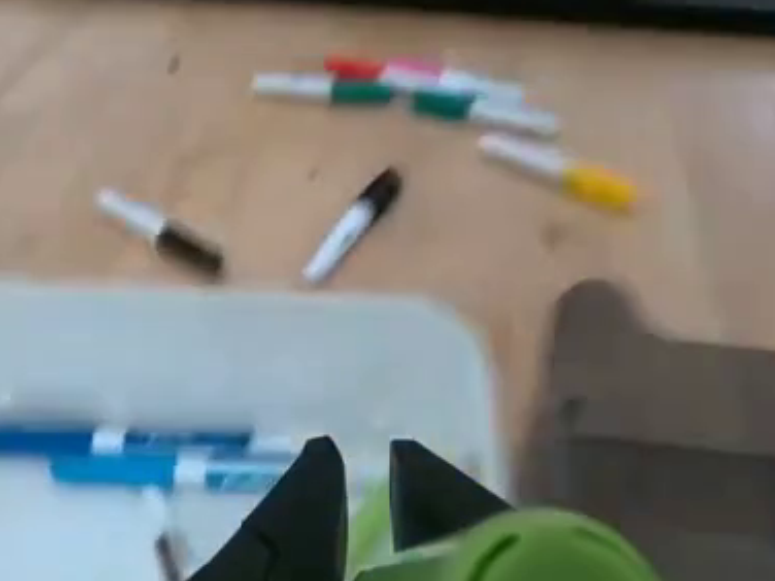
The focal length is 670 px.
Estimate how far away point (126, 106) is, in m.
0.413
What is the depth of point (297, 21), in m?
0.469
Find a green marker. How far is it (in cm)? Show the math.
Position in the image: (320, 87)
Endpoints: (255, 80), (392, 97)
Size in pixels = √((392 − 255)² + (97 − 80)²) = 138 px
Real size ≈ 8.8 cm
Depth = focal length × real size ÷ size in pixels = 670 × 8.8 ÷ 138 = 42.7 cm
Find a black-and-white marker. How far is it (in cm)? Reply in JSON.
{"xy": [174, 240], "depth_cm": 32.6}
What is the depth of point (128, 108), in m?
0.411
